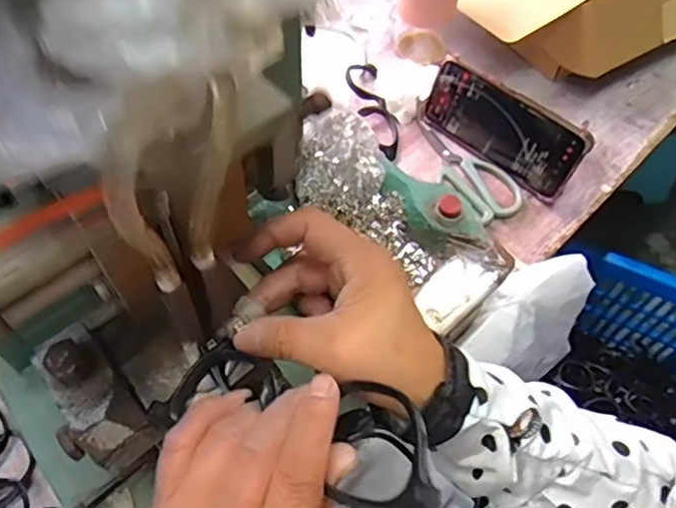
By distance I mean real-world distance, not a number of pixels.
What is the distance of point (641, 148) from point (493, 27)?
7.98 inches

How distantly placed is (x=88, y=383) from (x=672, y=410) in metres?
0.948

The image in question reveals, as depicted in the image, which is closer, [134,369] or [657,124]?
[134,369]

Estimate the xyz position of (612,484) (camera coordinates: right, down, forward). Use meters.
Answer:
(0.138, 0.116, 0.321)

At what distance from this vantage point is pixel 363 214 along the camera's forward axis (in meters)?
0.501

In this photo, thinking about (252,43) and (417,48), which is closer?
(252,43)

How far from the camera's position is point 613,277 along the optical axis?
0.999 metres

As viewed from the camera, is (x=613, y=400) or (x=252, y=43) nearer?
(x=252, y=43)

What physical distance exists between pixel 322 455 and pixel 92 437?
11.8cm

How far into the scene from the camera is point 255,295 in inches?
11.66

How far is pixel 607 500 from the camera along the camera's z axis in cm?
32.1

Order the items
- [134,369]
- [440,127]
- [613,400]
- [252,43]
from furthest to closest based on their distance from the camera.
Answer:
[613,400]
[440,127]
[134,369]
[252,43]

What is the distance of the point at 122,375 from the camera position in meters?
0.299

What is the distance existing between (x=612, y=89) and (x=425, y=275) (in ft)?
1.227

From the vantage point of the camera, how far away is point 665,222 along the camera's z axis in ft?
4.989

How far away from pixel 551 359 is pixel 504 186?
0.182m

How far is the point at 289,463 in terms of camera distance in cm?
22.9

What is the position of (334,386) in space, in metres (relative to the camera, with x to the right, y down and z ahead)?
(-0.002, 0.054, 0.250)

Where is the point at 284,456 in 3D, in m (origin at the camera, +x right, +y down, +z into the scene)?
(-0.021, 0.076, 0.231)

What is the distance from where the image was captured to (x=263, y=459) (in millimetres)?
234

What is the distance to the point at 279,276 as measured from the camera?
0.985 ft

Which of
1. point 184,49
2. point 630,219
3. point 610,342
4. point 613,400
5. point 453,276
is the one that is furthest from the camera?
point 630,219

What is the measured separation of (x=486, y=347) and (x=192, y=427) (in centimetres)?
32.8
